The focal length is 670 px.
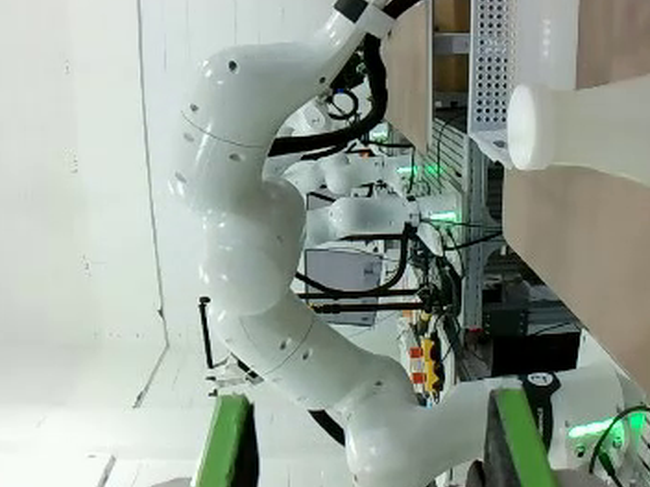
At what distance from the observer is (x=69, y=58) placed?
3.835m

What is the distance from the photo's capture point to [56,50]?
150.02 inches

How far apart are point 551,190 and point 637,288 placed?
0.820 feet

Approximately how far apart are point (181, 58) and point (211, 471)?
4.106 metres

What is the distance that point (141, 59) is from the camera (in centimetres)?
390.9

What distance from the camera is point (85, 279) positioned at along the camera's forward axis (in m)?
4.255

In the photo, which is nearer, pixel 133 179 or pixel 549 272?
pixel 549 272

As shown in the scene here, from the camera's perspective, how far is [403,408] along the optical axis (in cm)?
84.2

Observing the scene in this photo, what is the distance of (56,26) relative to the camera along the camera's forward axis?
12.357 feet

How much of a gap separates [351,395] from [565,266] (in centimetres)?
30.9

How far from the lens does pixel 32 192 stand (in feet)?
13.282

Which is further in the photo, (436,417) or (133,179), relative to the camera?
(133,179)

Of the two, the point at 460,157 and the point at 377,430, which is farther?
the point at 460,157

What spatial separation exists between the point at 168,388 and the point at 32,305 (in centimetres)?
117.6

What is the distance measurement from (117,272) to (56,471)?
4.826 ft

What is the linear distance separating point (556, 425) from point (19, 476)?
3132 mm

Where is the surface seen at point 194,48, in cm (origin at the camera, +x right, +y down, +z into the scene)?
(-80.7, -119.8, 394.8)

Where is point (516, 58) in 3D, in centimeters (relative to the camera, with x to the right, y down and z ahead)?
(25.8, -25.3, 85.7)

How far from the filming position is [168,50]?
3.923 meters

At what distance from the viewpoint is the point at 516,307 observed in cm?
207.4

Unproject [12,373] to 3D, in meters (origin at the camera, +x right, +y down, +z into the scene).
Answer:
(-2.019, 0.831, 3.927)

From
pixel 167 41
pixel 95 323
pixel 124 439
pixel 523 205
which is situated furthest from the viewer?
pixel 95 323

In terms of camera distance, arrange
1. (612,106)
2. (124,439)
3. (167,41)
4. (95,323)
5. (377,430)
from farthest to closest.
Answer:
(95,323), (167,41), (124,439), (377,430), (612,106)
